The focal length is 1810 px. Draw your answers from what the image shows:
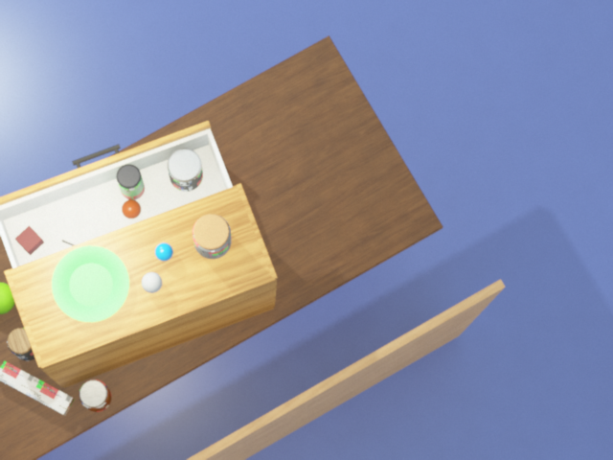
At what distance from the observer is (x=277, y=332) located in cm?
490.8

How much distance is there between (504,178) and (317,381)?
2.505 ft

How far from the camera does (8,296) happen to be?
4141 mm

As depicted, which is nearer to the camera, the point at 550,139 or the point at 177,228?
the point at 177,228

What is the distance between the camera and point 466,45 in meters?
5.065

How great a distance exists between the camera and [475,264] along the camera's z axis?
16.263 ft

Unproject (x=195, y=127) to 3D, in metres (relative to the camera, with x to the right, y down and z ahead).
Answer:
(-0.234, -0.216, 3.832)

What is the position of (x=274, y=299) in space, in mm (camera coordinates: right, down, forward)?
(-72, 157, 4089)

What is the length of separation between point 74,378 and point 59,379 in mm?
79

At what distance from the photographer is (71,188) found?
387.0 cm

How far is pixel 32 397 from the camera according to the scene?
162.34 inches

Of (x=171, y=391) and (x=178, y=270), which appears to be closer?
(x=178, y=270)

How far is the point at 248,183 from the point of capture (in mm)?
4266

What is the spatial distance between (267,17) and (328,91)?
0.813 metres

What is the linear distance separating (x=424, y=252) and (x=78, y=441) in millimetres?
1067

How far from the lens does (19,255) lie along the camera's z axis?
3908 mm
